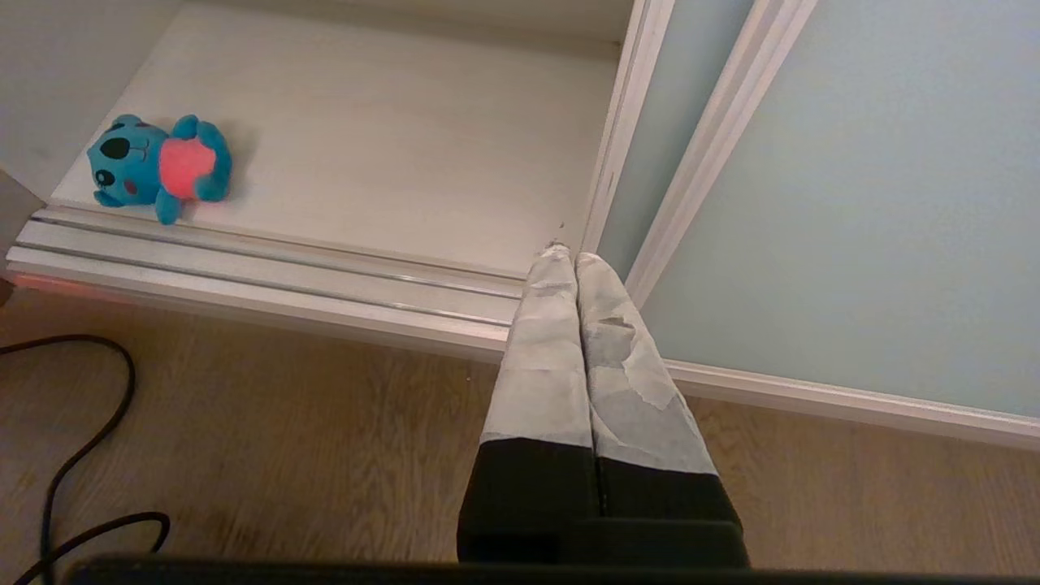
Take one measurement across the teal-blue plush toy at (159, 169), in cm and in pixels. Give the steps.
Physical span ≈ 12.4 cm
Edge pixels: (159, 127), (159, 221)
Span in the image = 221 − 127 = 94 px
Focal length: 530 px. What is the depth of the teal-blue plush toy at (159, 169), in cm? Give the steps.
Depth = focal length × physical span / span in the image = 530 × 12.4 / 94 = 69.9 cm
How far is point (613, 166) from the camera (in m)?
0.410
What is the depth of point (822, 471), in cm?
69.1
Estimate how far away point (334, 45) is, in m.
0.866
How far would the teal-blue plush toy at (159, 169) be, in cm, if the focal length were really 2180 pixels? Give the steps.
Depth = focal length × physical span / span in the image = 2180 × 12.4 / 94 = 287.6 cm
